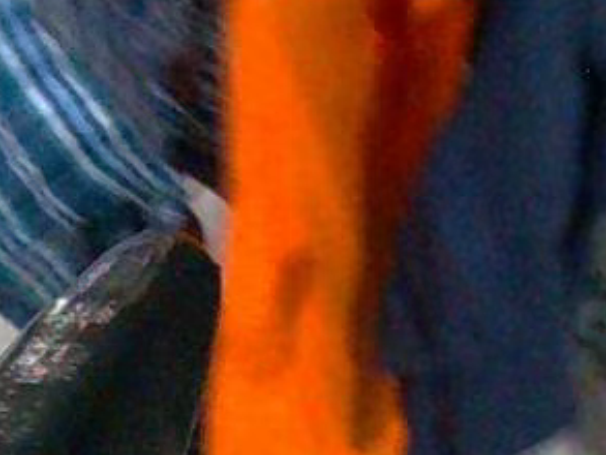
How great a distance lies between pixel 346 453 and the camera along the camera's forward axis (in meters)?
0.423

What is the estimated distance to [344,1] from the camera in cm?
30.1

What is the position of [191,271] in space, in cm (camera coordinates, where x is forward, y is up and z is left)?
(9.3, -0.5, 1.2)

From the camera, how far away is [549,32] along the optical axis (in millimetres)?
286

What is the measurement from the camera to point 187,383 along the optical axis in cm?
9.0

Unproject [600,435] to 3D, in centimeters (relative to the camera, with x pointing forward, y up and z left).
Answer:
(92.6, -24.2, -34.7)

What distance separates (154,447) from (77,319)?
0.015 m

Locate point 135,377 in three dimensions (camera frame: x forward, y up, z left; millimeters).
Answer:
(76, -14, 15)

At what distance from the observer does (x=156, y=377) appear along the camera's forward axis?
0.081m

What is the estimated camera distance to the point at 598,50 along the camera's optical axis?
12.76 inches

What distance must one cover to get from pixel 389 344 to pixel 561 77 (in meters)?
0.119

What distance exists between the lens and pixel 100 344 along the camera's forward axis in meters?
0.074

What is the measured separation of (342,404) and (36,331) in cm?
33.5

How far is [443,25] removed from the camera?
13.54 inches

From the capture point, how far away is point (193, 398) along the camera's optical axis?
0.094 metres
